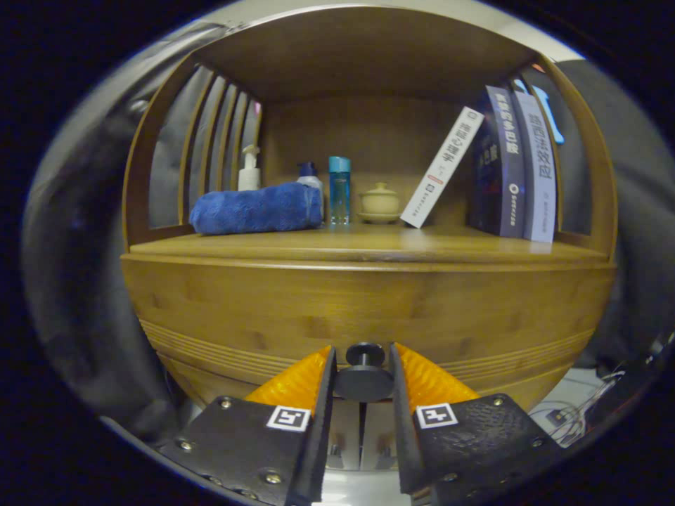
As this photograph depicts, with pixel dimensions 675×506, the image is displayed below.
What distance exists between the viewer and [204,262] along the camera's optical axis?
0.514 feet

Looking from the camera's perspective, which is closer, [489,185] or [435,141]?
[489,185]

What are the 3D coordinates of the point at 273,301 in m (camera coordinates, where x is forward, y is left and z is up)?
(0.152, 0.044, -0.037)

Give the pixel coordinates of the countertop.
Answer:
(365, 244)

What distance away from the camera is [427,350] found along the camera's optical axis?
5.60 inches

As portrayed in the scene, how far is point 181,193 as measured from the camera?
0.27 meters

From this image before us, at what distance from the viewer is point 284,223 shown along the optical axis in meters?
0.27

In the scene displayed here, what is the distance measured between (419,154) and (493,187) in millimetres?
234

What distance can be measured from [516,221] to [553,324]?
156mm

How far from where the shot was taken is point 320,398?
0.270 feet

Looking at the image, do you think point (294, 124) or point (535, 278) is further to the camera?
point (294, 124)

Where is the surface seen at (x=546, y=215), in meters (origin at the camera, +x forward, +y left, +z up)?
(0.185, -0.244, 0.056)

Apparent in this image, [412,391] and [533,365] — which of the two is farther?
[533,365]

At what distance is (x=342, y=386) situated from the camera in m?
0.11

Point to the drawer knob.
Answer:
(364, 374)

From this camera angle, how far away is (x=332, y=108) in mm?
443

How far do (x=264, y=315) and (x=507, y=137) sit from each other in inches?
13.95

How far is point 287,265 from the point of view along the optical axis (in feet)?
0.49

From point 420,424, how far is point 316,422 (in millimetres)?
39
